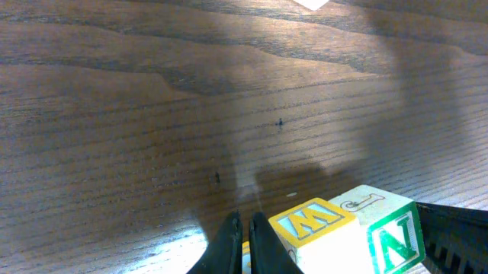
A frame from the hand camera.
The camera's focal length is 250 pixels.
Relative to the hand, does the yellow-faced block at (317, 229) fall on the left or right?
right
